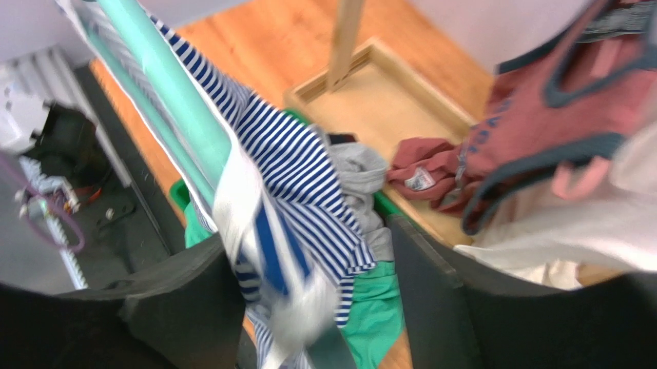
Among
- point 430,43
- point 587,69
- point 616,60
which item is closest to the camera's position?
point 616,60

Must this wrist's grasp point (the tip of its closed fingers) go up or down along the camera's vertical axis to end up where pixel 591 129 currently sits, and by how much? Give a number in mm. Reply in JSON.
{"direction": "up", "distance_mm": 53}

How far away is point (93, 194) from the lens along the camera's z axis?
0.530 meters

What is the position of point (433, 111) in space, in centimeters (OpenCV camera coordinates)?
(21.8, -14.3, 66.0)

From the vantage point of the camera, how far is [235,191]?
9.8cm

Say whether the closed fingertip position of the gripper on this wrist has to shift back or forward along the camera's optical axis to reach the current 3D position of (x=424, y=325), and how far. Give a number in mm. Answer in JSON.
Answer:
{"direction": "back", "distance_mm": 49}

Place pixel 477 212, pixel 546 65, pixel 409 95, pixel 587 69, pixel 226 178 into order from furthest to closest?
pixel 409 95 > pixel 477 212 > pixel 546 65 > pixel 587 69 > pixel 226 178

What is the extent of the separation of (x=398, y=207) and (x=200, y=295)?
465mm

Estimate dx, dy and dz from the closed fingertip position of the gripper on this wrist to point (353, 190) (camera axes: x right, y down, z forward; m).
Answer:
(0.042, -0.007, 0.313)

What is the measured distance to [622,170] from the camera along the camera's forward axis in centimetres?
20.0

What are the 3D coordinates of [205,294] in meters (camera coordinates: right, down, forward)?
(-0.032, 0.030, 0.088)

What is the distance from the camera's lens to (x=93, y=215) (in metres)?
0.520

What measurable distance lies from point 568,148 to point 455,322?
0.220 m

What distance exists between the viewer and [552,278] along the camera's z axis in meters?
0.469

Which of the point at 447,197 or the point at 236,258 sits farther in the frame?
the point at 447,197

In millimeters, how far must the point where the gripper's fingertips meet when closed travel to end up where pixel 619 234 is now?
193

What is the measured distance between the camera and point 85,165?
47.8cm

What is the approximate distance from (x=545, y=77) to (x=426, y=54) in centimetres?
42.9

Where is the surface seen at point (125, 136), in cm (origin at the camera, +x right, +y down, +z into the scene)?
(-35.9, -8.6, 59.4)

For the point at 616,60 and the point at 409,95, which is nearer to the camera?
the point at 616,60

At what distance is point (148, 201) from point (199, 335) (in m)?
0.535

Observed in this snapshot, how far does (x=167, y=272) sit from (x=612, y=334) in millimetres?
85

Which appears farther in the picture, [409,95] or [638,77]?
[409,95]

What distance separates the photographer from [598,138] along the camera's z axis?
0.682 ft

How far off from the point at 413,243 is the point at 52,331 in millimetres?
94

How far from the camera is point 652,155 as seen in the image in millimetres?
193

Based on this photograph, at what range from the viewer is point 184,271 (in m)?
0.084
